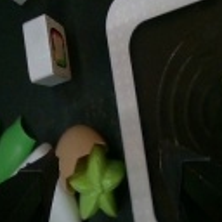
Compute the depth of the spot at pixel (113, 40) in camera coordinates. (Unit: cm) 19 cm
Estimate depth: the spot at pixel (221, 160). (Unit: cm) 18 cm
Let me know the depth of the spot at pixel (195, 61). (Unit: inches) 7 in
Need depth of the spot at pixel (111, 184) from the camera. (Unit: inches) 8 in
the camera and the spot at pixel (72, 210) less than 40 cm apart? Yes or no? yes
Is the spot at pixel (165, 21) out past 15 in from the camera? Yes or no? no
